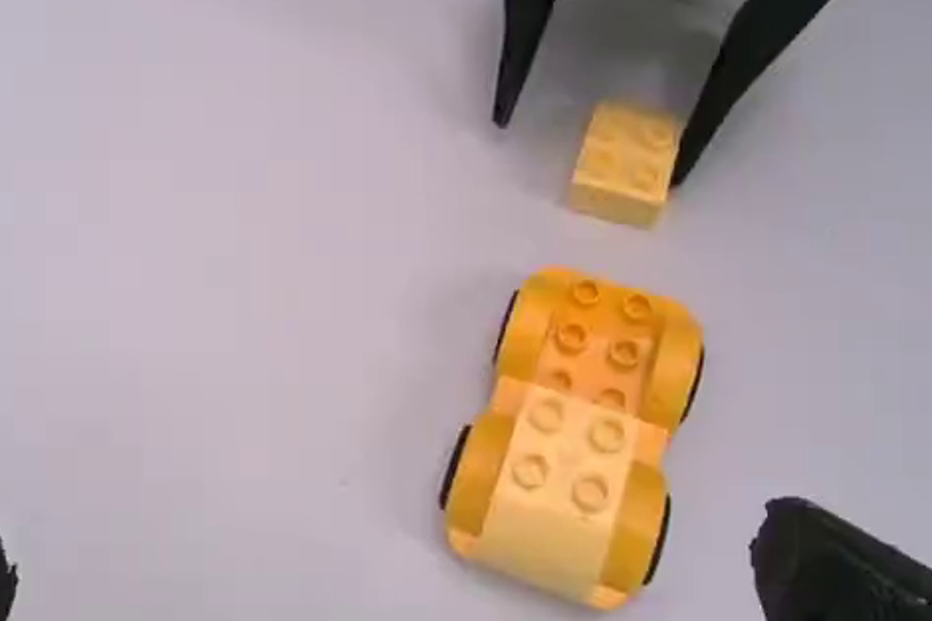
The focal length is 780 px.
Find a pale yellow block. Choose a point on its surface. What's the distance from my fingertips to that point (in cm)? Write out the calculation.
Where the fingertips would meet: pixel (383, 544), depth ≈ 9.5 cm
Pale yellow block: pixel (621, 181), depth ≈ 26.4 cm
Forward = object depth - fingertip depth = 26.4 - 9.5 = 16.9 cm
Right of the fingertips ≈ 8.2 cm
Down from the fingertips ≈ -6.2 cm
Straight-line distance = √(forward² + right² + down²) = √(16.9² + 8.2² + (-6.2)²) = 19.8 cm
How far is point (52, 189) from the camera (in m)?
0.31
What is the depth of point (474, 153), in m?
0.30
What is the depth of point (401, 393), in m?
0.26
